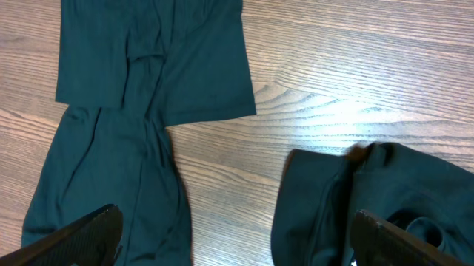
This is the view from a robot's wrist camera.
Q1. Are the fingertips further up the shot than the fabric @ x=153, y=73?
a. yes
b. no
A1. b.

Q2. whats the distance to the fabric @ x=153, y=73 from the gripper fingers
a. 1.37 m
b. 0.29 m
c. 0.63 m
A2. b.

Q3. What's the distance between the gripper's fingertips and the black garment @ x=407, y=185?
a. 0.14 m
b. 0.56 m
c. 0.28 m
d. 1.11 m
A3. c.

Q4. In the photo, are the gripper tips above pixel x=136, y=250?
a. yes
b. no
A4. a.

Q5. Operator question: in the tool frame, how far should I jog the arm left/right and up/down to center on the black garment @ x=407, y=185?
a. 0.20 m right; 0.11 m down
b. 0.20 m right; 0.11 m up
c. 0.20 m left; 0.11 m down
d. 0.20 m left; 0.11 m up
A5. a.

